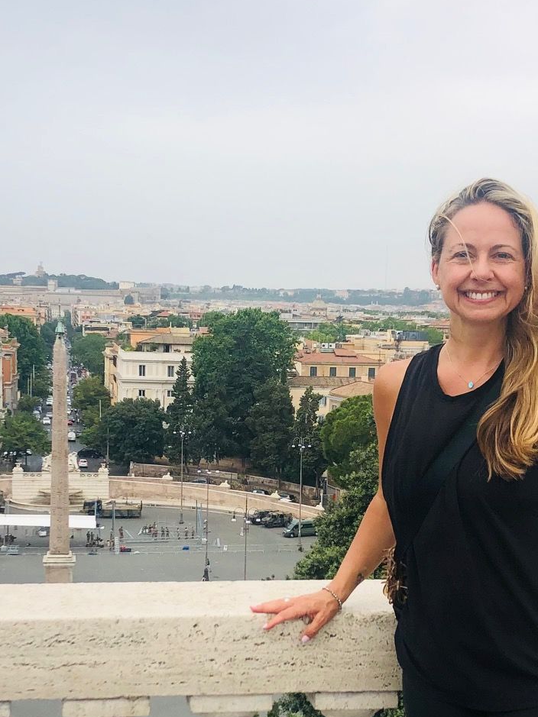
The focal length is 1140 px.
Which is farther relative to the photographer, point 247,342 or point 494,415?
point 247,342

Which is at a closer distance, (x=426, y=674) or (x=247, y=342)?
(x=426, y=674)

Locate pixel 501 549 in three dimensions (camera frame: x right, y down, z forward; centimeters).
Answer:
(39, 32, 186)

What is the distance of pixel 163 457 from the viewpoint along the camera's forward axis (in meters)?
68.0

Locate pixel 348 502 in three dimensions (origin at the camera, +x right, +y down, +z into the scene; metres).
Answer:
(1.42, 2.55, 20.01)

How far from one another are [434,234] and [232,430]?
6398 centimetres

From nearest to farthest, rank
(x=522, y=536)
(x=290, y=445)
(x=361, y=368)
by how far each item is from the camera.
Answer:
(x=522, y=536)
(x=290, y=445)
(x=361, y=368)

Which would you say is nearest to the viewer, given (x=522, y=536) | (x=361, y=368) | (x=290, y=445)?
(x=522, y=536)

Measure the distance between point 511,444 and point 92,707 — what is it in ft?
3.09

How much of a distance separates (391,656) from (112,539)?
4930cm

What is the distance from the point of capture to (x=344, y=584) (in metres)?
2.12

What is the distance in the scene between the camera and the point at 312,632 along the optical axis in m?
2.11

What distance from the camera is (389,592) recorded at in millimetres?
2089

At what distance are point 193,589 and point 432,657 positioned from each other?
55 centimetres

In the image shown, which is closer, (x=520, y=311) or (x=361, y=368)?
(x=520, y=311)

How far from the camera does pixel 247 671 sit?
83.9 inches

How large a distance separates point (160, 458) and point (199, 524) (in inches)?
539

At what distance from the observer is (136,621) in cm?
209

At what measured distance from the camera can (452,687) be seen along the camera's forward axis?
1877 millimetres

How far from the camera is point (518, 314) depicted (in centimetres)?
200

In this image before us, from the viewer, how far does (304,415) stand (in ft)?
204

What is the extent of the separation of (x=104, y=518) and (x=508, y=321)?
57127 mm

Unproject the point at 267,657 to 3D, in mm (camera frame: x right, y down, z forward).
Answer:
(-4, 574, 2135)
